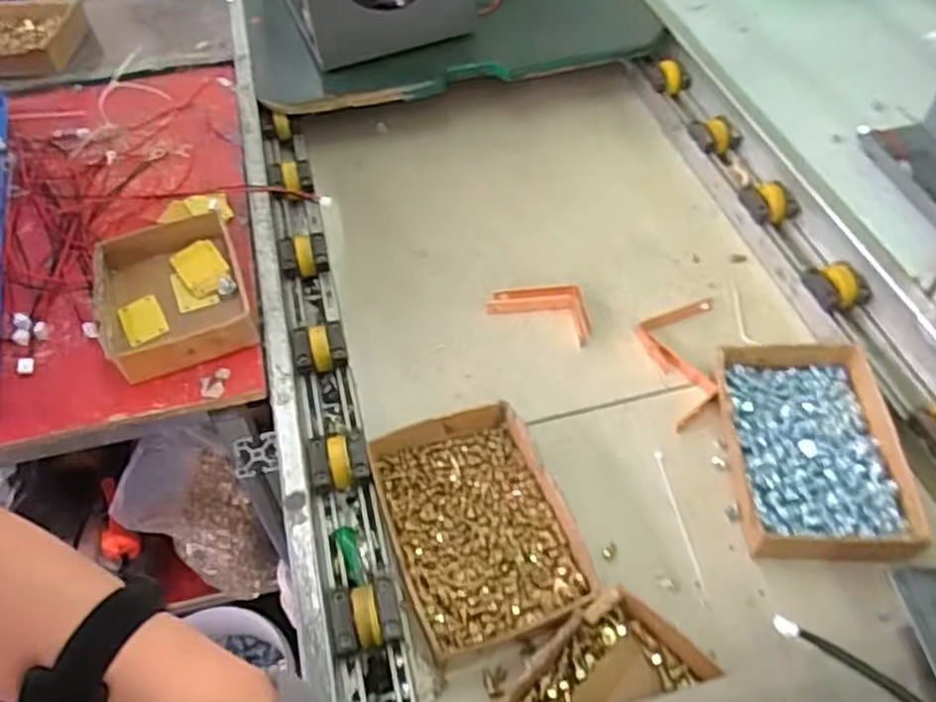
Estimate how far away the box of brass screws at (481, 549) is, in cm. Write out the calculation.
Edges: (442, 417), (520, 637)
Actual size ≈ 21.2 cm
Size in pixels = sqrt((520 - 442)^2 + (637 - 417)^2) = 233 px
Focal length ≈ 740 px
Distance from the camera = focal length * actual size / size in pixels = 740 * 21.2 / 233 = 67.3 cm
